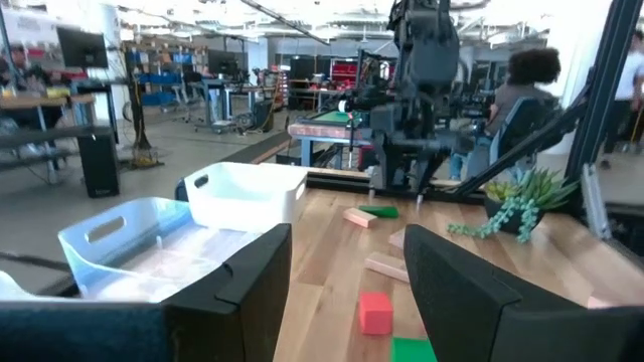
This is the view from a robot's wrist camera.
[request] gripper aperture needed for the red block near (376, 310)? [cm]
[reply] 3.5 centimetres.
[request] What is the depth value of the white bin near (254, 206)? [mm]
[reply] 555 millimetres.
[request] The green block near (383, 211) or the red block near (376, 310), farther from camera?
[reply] The green block.
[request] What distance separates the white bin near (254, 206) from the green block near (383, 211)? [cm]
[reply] 25.7 centimetres.
